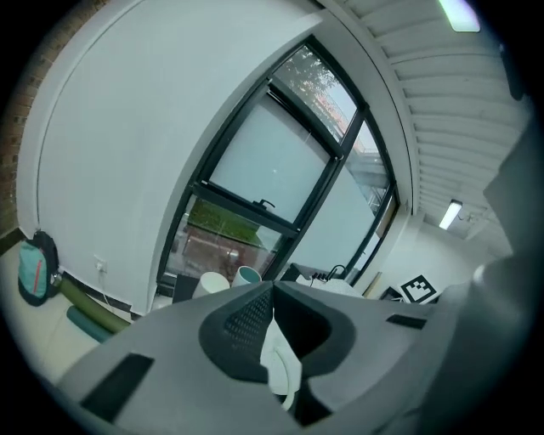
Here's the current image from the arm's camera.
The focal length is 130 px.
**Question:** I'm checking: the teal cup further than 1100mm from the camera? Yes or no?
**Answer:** No

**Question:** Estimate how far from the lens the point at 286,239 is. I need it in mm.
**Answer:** About 1387mm

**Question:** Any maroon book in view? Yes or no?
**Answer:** No

